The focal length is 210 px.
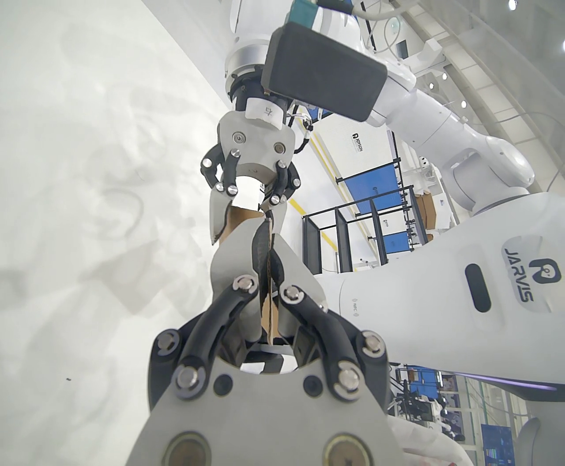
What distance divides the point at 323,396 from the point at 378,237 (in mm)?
2053

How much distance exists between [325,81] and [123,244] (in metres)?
0.291

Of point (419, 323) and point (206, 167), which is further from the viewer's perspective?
point (419, 323)

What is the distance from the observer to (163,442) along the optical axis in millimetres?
46

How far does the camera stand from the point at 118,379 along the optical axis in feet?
0.756

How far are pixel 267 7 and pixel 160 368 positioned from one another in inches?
11.15

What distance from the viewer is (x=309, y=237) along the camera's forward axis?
7.502 ft

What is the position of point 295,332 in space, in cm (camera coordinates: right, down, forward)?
(1.0, 3.9, 8.6)

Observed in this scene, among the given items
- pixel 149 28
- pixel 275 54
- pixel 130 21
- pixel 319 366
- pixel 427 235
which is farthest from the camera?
pixel 427 235

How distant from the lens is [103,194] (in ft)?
0.864

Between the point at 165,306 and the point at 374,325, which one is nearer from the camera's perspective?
the point at 165,306

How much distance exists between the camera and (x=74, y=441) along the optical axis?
7.05 inches

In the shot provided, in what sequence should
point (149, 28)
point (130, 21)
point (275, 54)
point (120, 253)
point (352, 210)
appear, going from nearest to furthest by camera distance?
point (275, 54) < point (120, 253) < point (130, 21) < point (149, 28) < point (352, 210)

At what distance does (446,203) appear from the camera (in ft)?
5.399

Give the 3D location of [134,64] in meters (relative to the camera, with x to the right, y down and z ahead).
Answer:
(-0.230, -0.292, 0.336)

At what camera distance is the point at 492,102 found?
11.281 ft

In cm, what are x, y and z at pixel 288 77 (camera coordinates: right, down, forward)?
(0.9, -8.5, 11.0)

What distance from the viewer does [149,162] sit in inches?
13.01

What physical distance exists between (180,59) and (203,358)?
1.931 feet

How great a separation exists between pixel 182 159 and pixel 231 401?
0.417m

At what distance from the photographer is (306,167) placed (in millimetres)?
2867

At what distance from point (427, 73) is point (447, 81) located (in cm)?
49.9

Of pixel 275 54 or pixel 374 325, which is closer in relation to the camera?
pixel 275 54
